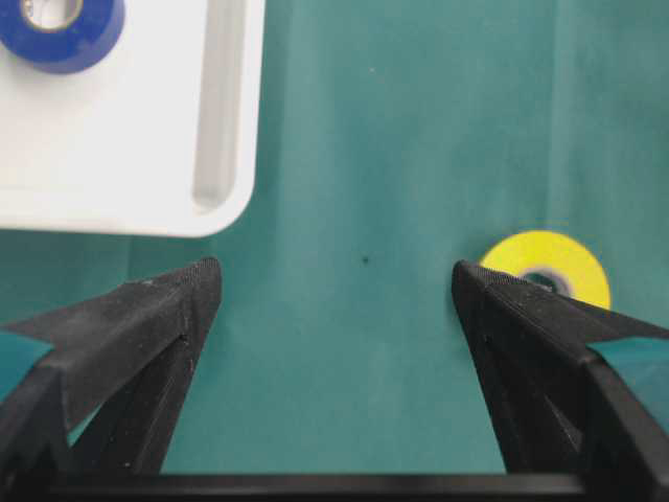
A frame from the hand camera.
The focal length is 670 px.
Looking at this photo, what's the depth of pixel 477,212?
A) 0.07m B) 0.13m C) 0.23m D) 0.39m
D
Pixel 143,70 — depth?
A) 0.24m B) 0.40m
B
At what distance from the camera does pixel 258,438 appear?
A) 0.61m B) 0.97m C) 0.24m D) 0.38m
D
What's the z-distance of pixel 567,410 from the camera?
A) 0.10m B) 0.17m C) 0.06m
A
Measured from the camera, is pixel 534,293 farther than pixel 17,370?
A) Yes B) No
A
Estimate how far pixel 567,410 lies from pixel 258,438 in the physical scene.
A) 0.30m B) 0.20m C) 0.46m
A
